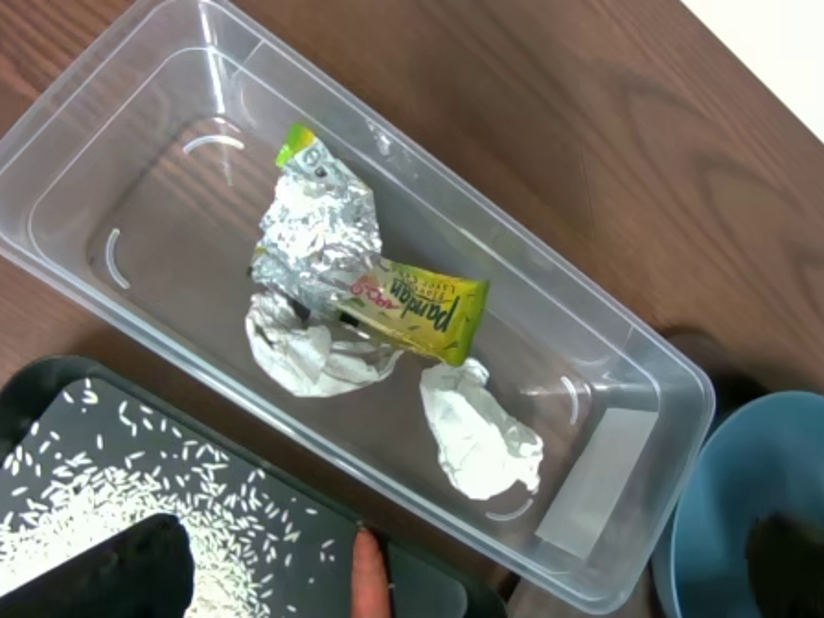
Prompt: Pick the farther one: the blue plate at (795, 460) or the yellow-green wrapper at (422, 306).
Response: The blue plate sits farther back.

